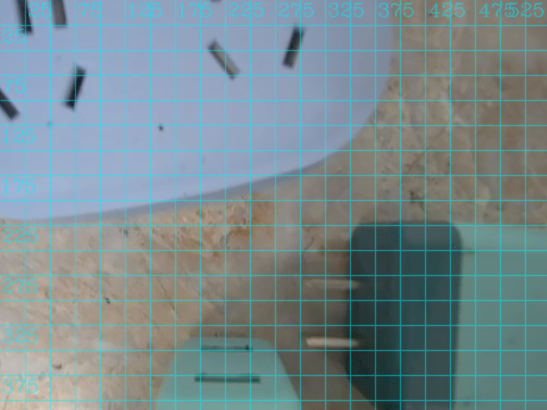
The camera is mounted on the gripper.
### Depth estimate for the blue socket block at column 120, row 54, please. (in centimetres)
6.8 centimeters.

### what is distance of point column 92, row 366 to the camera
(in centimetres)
9.1 centimeters.

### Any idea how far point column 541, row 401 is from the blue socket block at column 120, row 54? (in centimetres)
11.0 centimeters.

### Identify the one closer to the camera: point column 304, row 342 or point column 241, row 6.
Point column 241, row 6.

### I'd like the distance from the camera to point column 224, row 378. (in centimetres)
7.0 centimeters.

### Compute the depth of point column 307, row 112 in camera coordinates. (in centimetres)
7.5 centimeters.

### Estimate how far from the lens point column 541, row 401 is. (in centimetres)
8.6 centimeters.

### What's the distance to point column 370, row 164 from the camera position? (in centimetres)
10.9 centimeters.

